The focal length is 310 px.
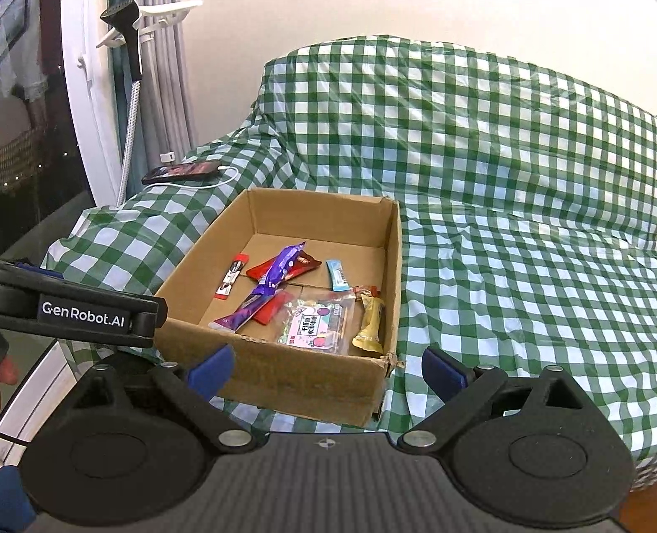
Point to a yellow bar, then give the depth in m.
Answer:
(370, 324), 0.391 m

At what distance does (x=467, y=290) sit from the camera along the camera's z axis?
52.4 cm

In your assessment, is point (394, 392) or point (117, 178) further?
point (117, 178)

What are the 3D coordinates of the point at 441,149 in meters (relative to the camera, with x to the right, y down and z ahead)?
(0.281, -0.294, 0.717)

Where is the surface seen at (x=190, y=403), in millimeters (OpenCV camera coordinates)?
(-34, 34, 67)

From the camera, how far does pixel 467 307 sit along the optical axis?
489 millimetres

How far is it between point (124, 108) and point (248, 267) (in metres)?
0.748

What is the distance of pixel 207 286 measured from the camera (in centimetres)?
45.7

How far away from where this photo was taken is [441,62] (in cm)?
62.9

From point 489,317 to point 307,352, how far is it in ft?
1.132

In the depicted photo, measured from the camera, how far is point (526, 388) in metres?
0.072

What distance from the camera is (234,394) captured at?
355 mm

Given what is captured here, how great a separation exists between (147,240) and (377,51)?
0.694 metres

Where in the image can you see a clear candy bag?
(316, 320)

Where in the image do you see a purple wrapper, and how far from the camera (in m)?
[264, 286], 0.465 m

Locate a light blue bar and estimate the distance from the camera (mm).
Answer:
(339,275), 501 mm

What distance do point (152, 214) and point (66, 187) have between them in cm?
98.6

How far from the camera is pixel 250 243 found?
0.596m

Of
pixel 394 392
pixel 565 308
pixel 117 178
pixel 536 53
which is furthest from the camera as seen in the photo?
pixel 117 178

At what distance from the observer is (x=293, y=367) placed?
0.296 m

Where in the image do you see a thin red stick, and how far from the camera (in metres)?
[232,276], 0.510 metres

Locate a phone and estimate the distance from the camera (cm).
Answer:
[180, 170], 55.1 cm

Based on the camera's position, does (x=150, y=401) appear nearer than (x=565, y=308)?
Yes
